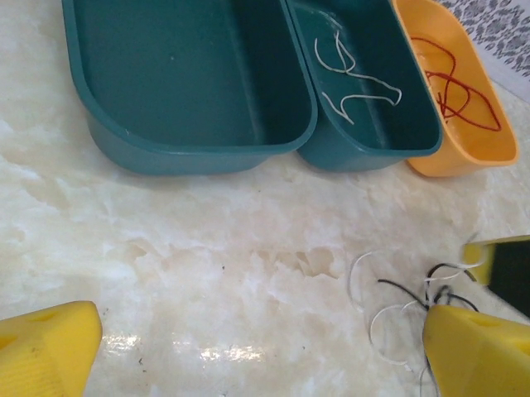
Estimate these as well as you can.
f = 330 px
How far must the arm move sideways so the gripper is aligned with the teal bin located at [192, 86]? Left 6.0 cm
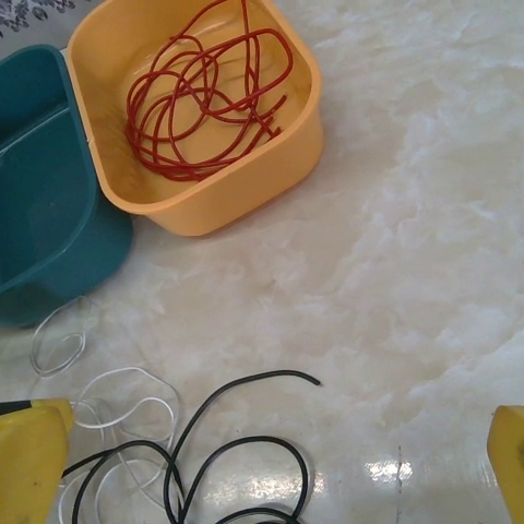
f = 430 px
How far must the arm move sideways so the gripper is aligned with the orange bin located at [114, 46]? Left 14.8 cm
